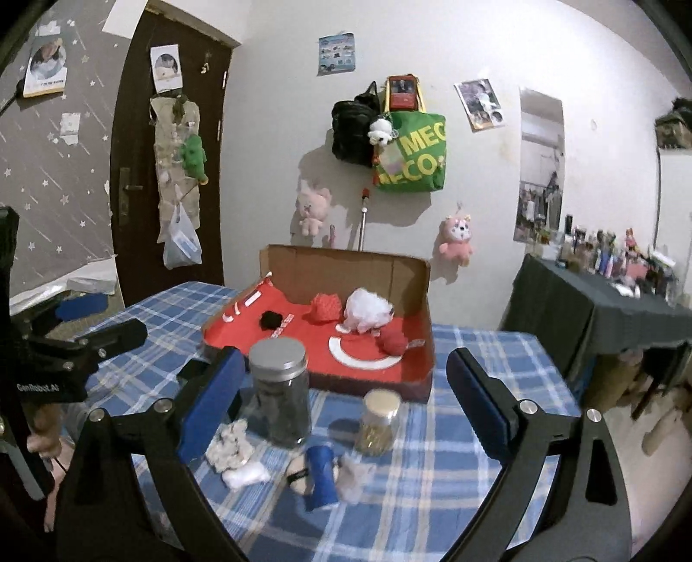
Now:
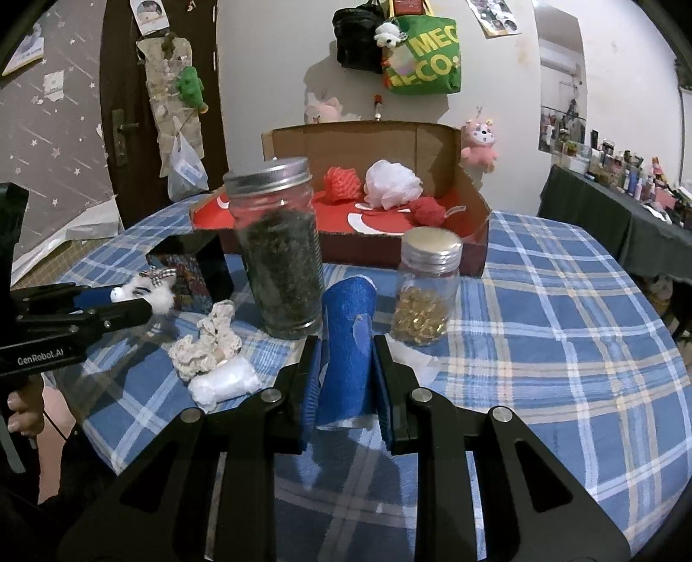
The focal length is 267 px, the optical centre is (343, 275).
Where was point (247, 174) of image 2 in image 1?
[268, 366]
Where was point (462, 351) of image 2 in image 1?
[400, 462]
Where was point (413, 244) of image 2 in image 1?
[371, 407]
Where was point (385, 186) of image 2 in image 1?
[361, 316]
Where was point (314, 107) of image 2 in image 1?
[306, 195]
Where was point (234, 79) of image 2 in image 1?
[235, 153]
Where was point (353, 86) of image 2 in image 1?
[344, 178]
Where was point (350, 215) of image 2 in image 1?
[331, 340]
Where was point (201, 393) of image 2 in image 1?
[233, 482]
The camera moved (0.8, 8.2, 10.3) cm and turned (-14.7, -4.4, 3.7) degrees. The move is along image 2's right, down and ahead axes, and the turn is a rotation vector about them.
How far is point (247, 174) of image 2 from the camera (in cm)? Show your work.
In image 1: (268, 366)
Lens distortion: too large to triangulate
Depth by eye ≈ 13.5 cm
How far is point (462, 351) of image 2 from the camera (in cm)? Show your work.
In image 1: (400, 462)
Lens distortion: too large to triangulate
Depth by eye ≈ 17.7 cm
